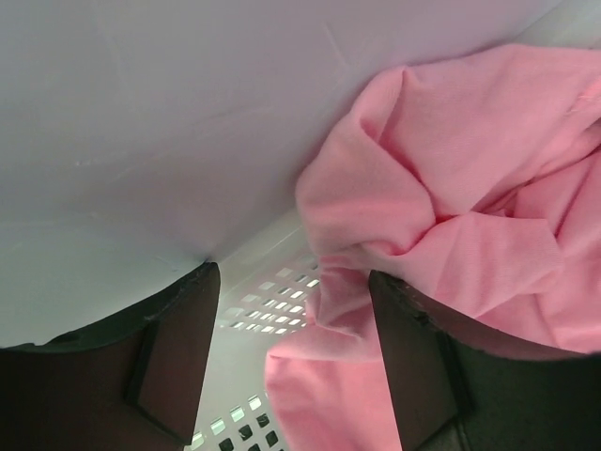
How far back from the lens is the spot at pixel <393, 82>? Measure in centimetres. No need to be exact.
10 centimetres.
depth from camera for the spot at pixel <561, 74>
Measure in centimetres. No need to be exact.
About 12 centimetres.
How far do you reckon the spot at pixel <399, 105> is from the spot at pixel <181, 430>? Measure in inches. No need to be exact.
That's roughly 5 inches.
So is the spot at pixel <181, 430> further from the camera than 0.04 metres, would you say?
yes
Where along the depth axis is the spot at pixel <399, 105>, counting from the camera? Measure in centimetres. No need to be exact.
It's 11 centimetres away.
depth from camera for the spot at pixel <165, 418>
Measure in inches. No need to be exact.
Roughly 4 inches.
